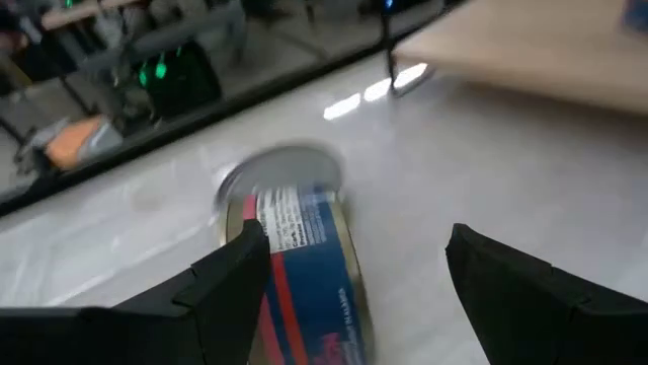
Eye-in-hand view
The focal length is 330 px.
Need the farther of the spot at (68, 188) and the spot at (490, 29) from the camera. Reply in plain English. Looks like the spot at (68, 188).
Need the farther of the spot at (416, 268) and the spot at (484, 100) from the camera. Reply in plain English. Looks like the spot at (484, 100).
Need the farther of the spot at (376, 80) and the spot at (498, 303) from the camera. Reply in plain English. Looks like the spot at (376, 80).
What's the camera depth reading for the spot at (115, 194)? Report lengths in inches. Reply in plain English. About 10.6 inches from the camera.
